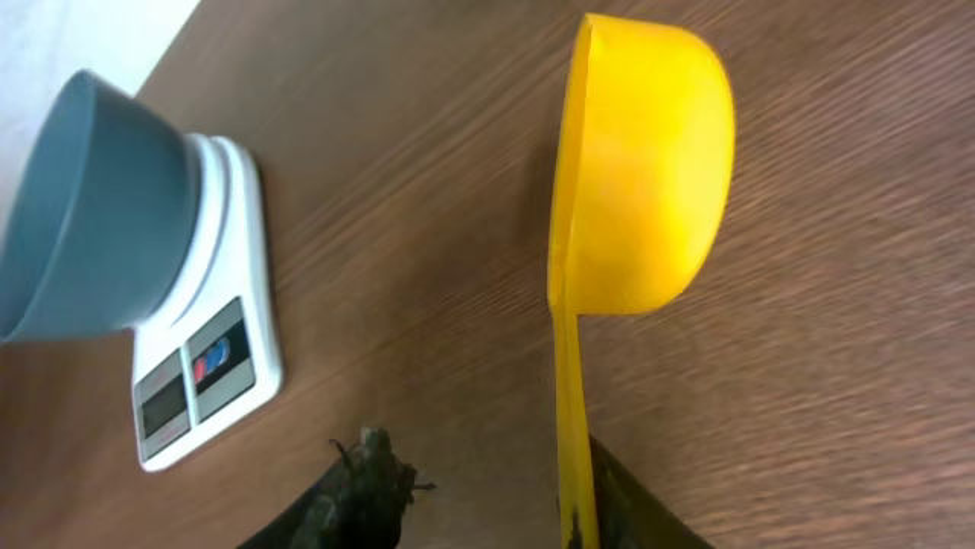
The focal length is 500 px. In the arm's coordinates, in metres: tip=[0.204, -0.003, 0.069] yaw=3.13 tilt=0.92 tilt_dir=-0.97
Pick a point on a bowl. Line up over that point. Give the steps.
Bowl: pixel (84, 214)
Going straight down, the gripper lands at: (637, 441)
Offset right in the image: about -0.237 m
Offset up in the image: about 0.102 m
Image right, in the arm's axes = (cos(yaw), sin(yaw)) = (cos(3.13), sin(3.13)) = (-1.000, 0.012)
Image up, in the arm's axes = (-sin(yaw), cos(yaw)) = (-0.012, -1.000)
Move = offset right * image right + offset up * image up = -0.237 * (-1.000, 0.012) + 0.102 * (-0.012, -1.000) = (0.236, -0.105) m
Goal = tip + move = (0.204, -0.003) + (0.236, -0.105) = (0.440, -0.108) m
Distance to move = sqrt(0.236^2 + (-0.105)^2) = 0.258 m
Lined up before moving (within 0.02 m)? 0.258 >= 0.02, so no
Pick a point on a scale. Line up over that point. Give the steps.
Scale: pixel (229, 330)
Going straight down, the gripper lands at: (637, 441)
Offset right in the image: about -0.233 m
Offset up in the image: about 0.054 m
Image right, in the arm's axes = (cos(yaw), sin(yaw)) = (cos(3.13), sin(3.13)) = (-1.000, 0.012)
Image up, in the arm's axes = (-sin(yaw), cos(yaw)) = (-0.012, -1.000)
Move = offset right * image right + offset up * image up = -0.233 * (-1.000, 0.012) + 0.054 * (-0.012, -1.000) = (0.232, -0.057) m
Goal = tip + move = (0.204, -0.003) + (0.232, -0.057) = (0.436, -0.060) m
Distance to move = sqrt(0.232^2 + (-0.057)^2) = 0.239 m
Lined up before moving (within 0.02 m)? 0.239 >= 0.02, so no
